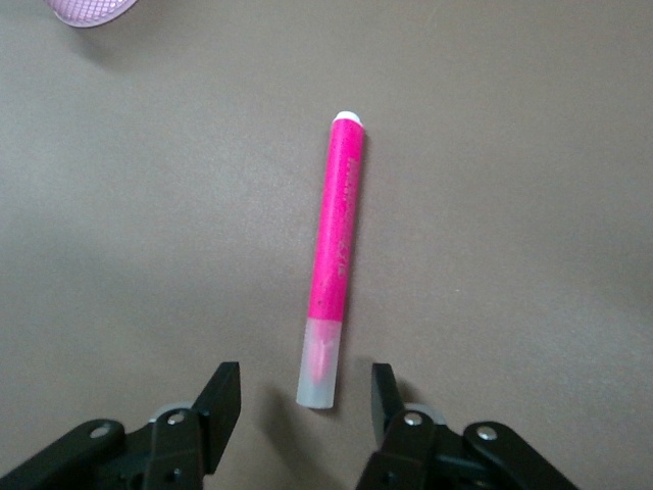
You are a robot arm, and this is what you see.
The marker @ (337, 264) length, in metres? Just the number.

0.133

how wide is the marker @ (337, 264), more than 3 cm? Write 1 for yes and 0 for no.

0

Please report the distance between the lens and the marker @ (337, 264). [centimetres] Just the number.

17.1

